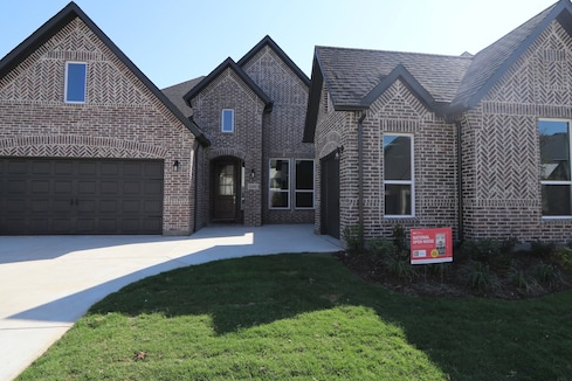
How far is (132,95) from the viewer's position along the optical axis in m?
11.7

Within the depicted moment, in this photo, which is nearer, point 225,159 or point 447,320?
point 447,320

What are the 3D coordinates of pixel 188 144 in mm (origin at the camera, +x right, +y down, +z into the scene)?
(-3195, -1555, 11973)

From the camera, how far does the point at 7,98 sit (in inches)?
453

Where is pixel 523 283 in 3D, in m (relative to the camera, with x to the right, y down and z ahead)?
(3.83, 1.49, 5.48)

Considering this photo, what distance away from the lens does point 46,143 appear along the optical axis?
1144cm

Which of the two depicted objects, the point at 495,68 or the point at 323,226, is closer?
the point at 495,68

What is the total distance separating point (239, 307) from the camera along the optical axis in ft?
15.1

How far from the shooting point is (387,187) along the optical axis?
8526mm

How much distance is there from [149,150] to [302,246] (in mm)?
6070

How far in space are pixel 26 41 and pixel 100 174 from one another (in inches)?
176

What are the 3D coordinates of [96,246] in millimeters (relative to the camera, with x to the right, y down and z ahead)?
(-4882, 1427, 9598)

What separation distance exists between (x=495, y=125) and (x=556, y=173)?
197cm

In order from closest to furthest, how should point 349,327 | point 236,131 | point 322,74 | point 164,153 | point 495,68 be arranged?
point 349,327, point 495,68, point 322,74, point 164,153, point 236,131

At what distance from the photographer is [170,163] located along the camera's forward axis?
1174cm

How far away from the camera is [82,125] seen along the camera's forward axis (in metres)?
11.5

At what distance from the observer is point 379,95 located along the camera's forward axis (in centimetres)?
825

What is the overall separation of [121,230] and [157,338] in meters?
8.78

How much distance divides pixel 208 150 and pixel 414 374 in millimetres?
12971

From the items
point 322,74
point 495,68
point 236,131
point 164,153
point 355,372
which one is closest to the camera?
point 355,372

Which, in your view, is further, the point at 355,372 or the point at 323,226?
the point at 323,226

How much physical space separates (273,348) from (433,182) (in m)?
6.44

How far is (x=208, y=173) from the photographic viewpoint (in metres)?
15.1
